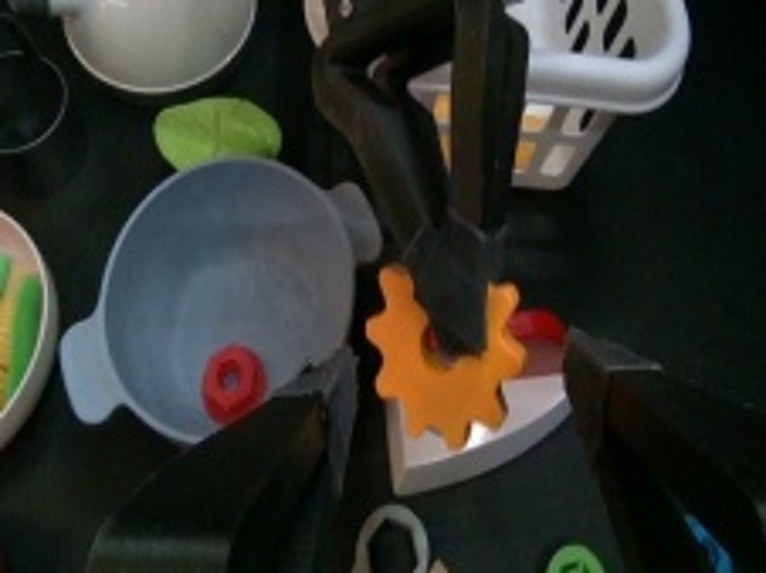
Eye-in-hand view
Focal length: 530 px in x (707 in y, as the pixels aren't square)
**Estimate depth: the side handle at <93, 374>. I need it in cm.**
About 23.4 cm.

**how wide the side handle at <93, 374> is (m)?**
About 0.019 m.

